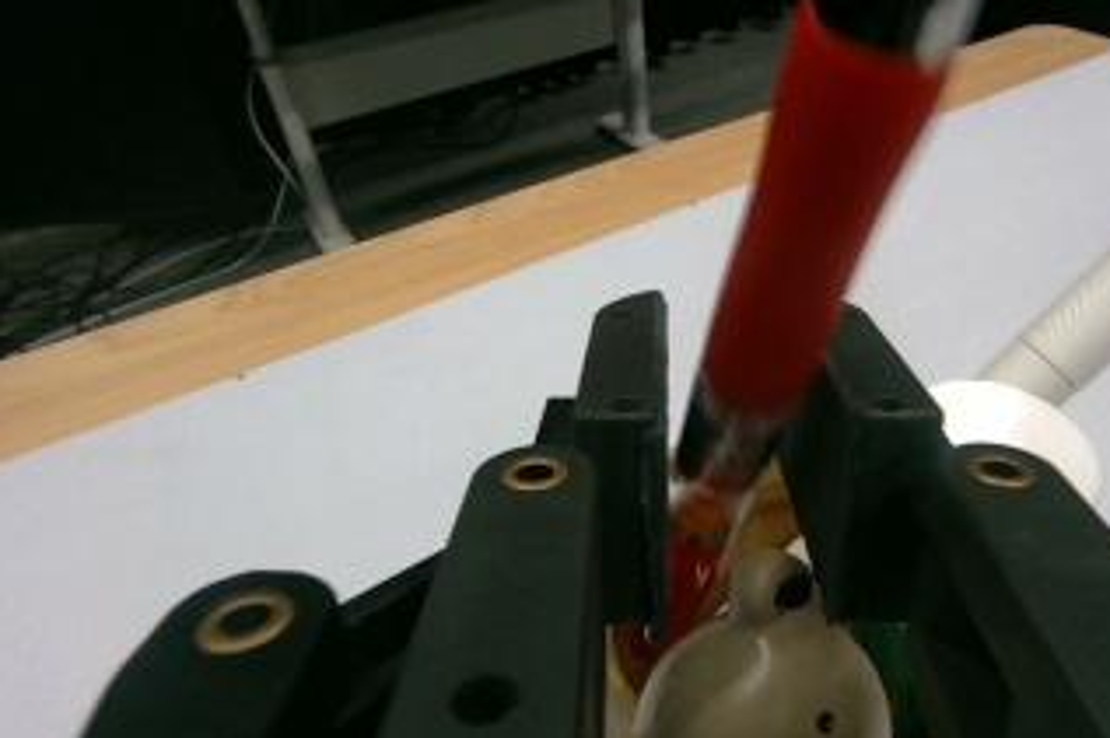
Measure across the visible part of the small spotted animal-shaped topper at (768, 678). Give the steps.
Actual span ≈ 2.3 cm
Edge pixels: (649, 678), (880, 678)
Apparent span = 880 - 649 = 231 px
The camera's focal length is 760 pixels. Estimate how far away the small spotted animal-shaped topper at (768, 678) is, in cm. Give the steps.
Depth = focal length · actual span / apparent span = 760 · 2.3 / 231 = 7.6 cm
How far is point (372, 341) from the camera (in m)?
0.29
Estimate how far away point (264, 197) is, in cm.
157.9
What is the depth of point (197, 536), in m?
0.22
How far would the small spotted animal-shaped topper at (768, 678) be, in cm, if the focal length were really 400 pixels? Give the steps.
Depth = focal length · actual span / apparent span = 400 · 2.3 / 231 = 4.0 cm
